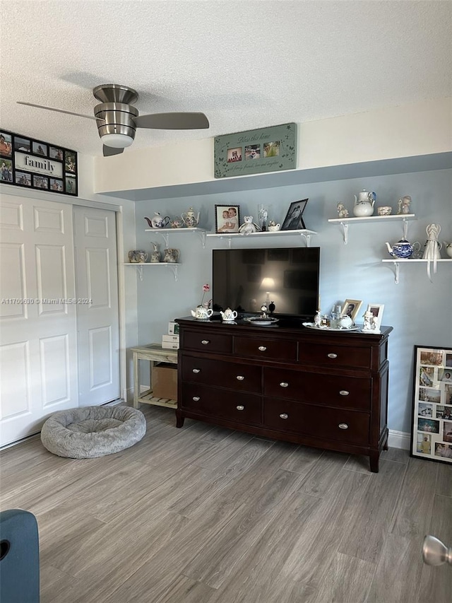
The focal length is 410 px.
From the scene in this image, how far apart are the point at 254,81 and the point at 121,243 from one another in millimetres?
2499

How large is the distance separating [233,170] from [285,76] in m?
1.03

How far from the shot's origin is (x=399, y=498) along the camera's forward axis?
2568mm

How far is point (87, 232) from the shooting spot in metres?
4.02

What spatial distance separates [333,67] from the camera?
2121mm

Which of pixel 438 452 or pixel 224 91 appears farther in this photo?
pixel 438 452

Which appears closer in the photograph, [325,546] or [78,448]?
[325,546]

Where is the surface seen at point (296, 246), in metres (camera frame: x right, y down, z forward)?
(0.62, -0.48, 3.58)

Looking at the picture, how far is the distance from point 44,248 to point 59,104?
4.37 ft

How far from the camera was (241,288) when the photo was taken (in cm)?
366

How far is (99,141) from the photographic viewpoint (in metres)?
3.43

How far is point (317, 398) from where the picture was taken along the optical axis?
120 inches

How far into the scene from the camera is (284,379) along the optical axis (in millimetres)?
3172

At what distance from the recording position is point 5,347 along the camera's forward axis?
3.26 m

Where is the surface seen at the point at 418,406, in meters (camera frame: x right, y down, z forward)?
(1.47, 0.80, 3.14)

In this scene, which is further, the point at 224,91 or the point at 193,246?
the point at 193,246

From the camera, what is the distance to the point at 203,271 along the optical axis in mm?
4113

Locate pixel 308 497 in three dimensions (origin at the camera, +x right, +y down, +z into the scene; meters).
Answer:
(0.53, 1.24, 2.61)

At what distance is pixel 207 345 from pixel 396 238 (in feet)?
5.74

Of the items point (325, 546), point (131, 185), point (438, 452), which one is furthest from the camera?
point (131, 185)

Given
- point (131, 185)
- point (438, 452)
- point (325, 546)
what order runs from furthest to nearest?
1. point (131, 185)
2. point (438, 452)
3. point (325, 546)

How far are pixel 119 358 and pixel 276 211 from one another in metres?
2.28

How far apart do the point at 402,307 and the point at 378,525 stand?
5.24 ft
